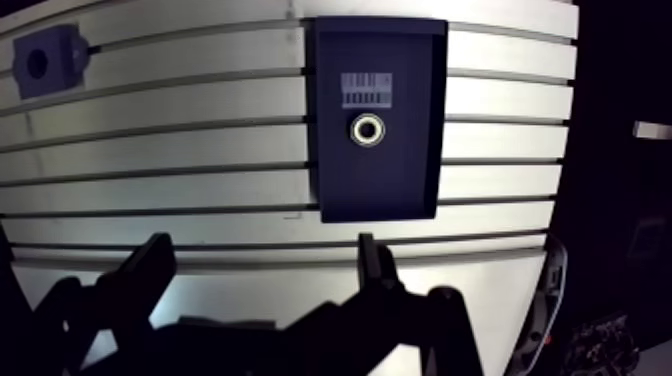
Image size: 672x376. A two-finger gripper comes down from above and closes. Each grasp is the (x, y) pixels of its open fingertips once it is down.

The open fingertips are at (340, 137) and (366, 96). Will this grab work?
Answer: No

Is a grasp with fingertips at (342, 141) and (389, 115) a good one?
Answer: Yes

